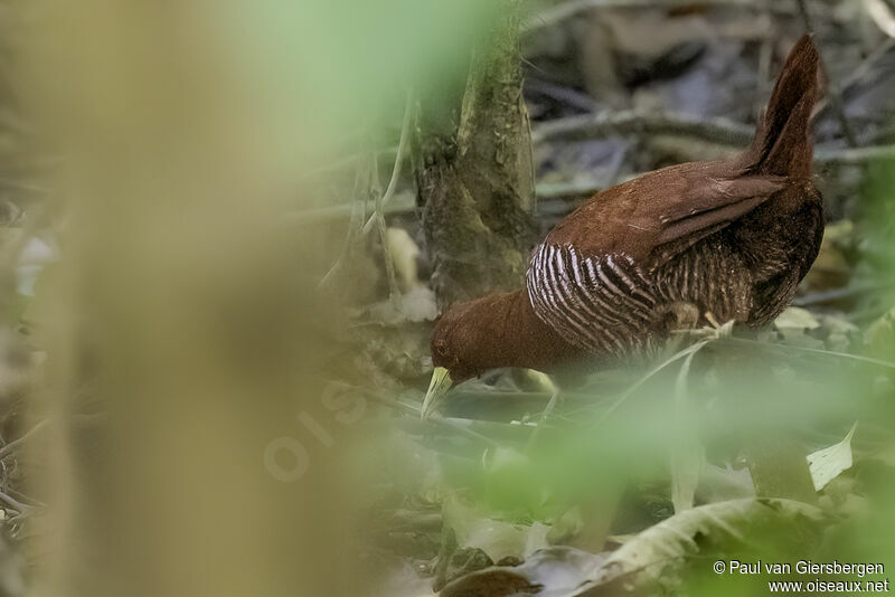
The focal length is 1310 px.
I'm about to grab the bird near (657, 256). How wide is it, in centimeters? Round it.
It's about 9 cm across.

